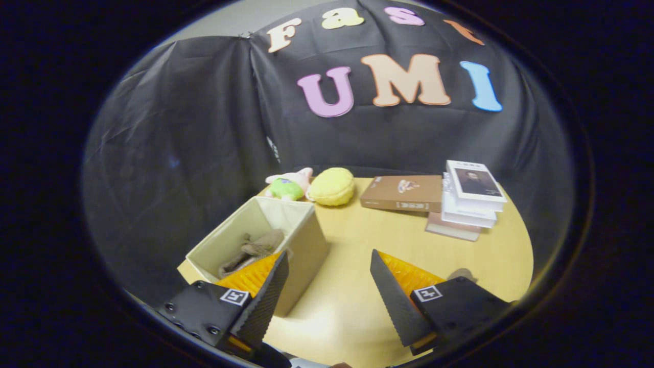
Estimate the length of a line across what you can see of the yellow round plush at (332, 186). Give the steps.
True size ≈ 15.1 cm
Edge pixels: (310, 186), (354, 186)
Size in the image = 354 - 310 = 44 px
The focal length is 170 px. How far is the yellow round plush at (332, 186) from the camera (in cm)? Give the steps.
Depth = focal length × true size / size in the image = 170 × 15.1 / 44 = 58.3 cm
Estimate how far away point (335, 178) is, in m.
0.589
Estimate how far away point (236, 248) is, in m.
0.373
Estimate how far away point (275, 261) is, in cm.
12.3
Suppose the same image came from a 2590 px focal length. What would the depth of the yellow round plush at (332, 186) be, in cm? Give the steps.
Depth = focal length × true size / size in the image = 2590 × 15.1 / 44 = 888.8 cm
